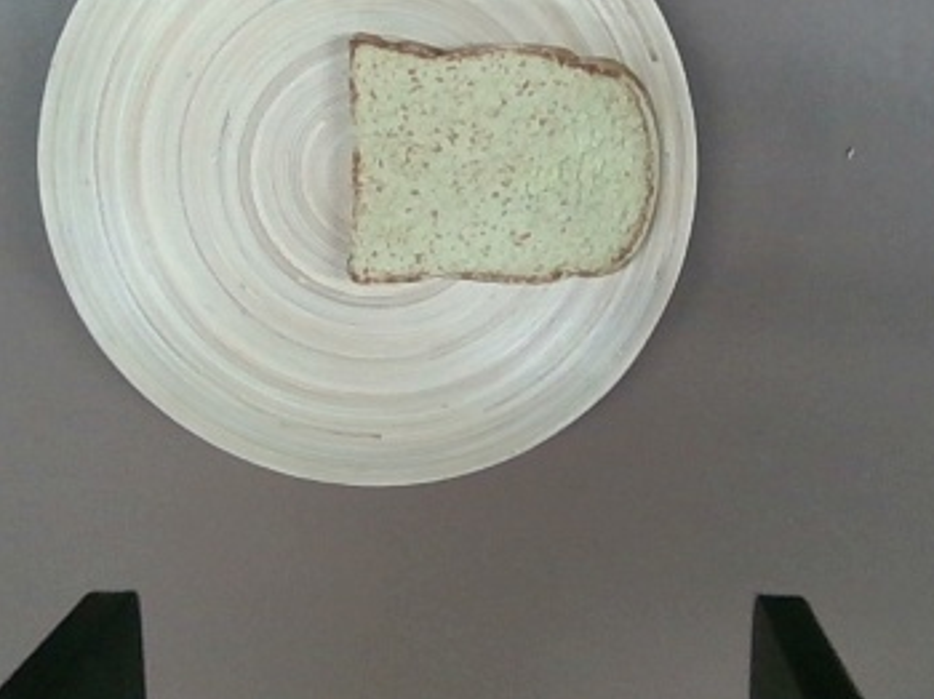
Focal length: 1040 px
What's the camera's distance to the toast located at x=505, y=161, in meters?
0.484
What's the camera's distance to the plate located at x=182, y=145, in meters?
0.486
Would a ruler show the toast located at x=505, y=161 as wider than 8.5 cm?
Yes.
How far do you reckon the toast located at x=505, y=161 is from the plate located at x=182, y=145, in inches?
6.0
